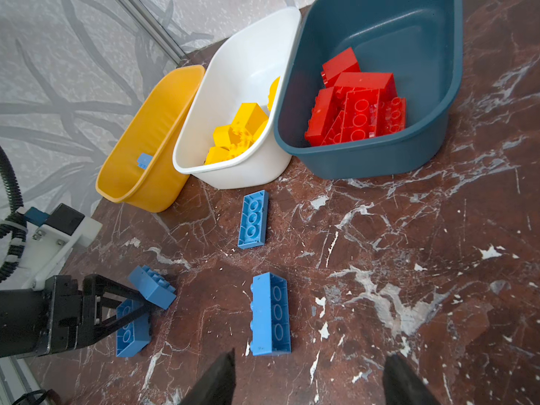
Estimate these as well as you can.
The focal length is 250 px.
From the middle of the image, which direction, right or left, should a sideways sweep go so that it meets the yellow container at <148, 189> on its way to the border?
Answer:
left
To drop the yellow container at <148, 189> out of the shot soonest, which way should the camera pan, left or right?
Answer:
right
